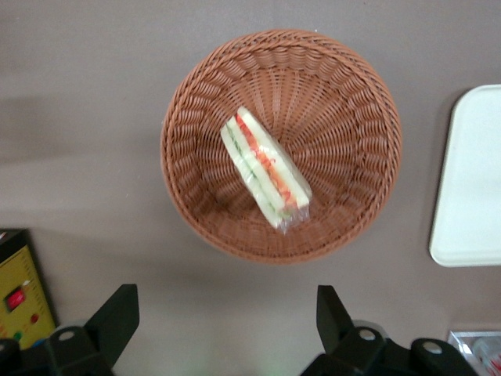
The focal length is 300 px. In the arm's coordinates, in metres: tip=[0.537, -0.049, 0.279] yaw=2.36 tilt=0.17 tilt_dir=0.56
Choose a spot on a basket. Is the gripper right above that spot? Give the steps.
Basket: at (344, 118)
Spot straight below the gripper: (247, 184)
Error right in the picture ≈ 0.123 m
Error up in the picture ≈ 0.065 m
Picture right, in the arm's axes = (cos(yaw), sin(yaw)) = (cos(2.36), sin(2.36)) = (-0.710, 0.704)
Picture up, in the arm's axes = (-sin(yaw), cos(yaw)) = (-0.704, -0.710)
Move = error right × picture right + error up × picture up = 0.123 × (-0.710, 0.704) + 0.065 × (-0.704, -0.710) = (-0.133, 0.040) m
New position = tip + move = (0.537, -0.049) + (-0.133, 0.040) = (0.404, -0.009) m
Length of the move = √((-0.133)² + 0.040²) = 0.139 m
Lined up (within 0.02 m)? 0.139 ≥ 0.02, so no
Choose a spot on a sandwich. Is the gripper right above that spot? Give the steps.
Sandwich: at (266, 177)
Spot straight below the gripper: (247, 184)
Error right in the picture ≈ 0.021 m
Error up in the picture ≈ 0.010 m
Picture right, in the arm's axes = (cos(yaw), sin(yaw)) = (cos(2.36), sin(2.36)) = (-0.710, 0.704)
Picture up, in the arm's axes = (-sin(yaw), cos(yaw)) = (-0.704, -0.710)
Move = error right × picture right + error up × picture up = 0.021 × (-0.710, 0.704) + 0.010 × (-0.704, -0.710) = (-0.022, 0.008) m
New position = tip + move = (0.537, -0.049) + (-0.022, 0.008) = (0.515, -0.041) m
Length of the move = √((-0.022)² + 0.008²) = 0.023 m
Lined up (within 0.02 m)? 0.023 ≥ 0.02, so no
